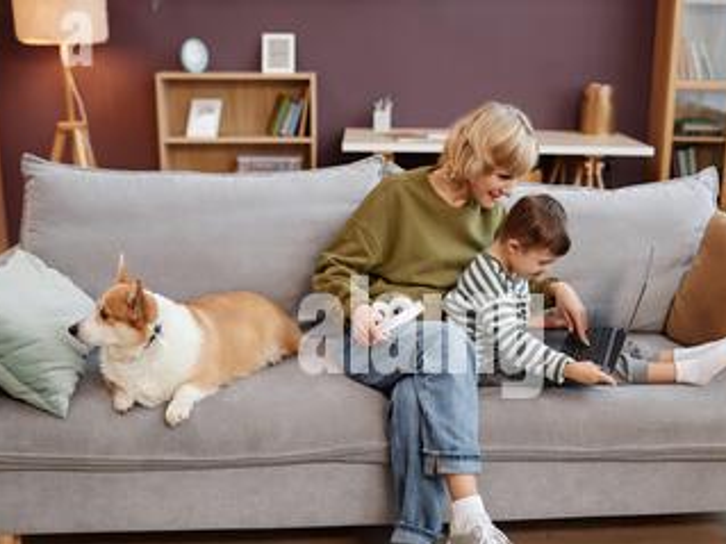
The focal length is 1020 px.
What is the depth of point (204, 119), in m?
4.898
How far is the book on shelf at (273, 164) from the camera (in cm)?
495.7
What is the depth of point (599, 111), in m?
4.969
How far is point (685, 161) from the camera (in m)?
4.969
